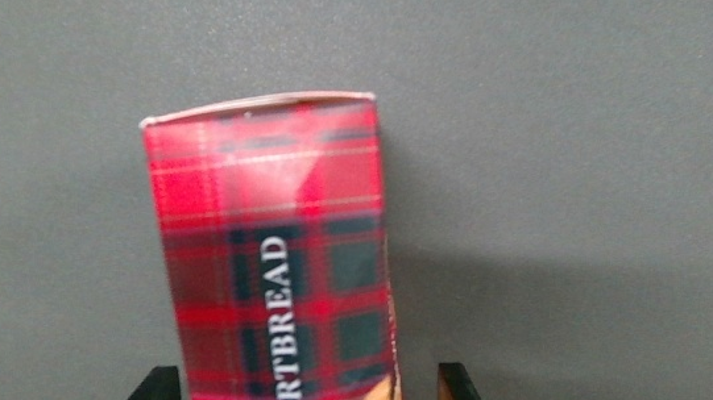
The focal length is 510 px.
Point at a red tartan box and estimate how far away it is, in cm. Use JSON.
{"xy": [266, 183], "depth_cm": 8.6}
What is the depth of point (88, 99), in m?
0.185
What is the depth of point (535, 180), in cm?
18.5
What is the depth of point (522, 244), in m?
0.188
